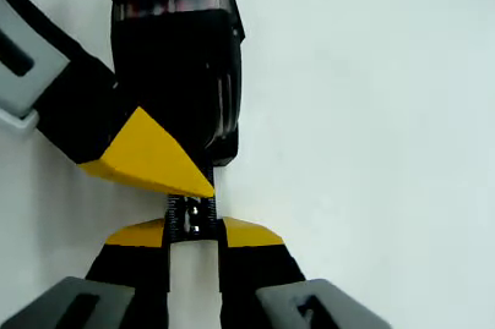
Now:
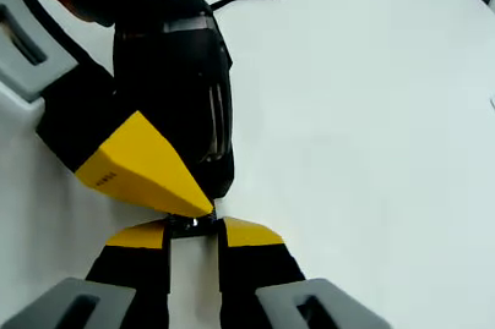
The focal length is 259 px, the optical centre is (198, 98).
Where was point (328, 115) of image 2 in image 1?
[344, 91]
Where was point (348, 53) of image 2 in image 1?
[371, 21]
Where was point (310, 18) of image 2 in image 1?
out of view
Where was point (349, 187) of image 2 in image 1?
[355, 174]
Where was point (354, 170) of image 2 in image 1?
[362, 156]
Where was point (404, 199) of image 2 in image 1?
[406, 193]
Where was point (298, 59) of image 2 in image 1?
[317, 22]
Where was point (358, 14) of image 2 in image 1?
out of view
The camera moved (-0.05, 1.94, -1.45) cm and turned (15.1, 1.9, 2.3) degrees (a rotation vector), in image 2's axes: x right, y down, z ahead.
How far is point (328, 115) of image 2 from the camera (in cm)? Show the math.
Same point in image 1: (344, 91)
Lens distortion: too large to triangulate
Depth ≈ 16.3 cm
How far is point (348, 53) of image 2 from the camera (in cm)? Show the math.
Same point in image 1: (371, 21)
Lens distortion: too large to triangulate
Depth ≈ 20.4 cm
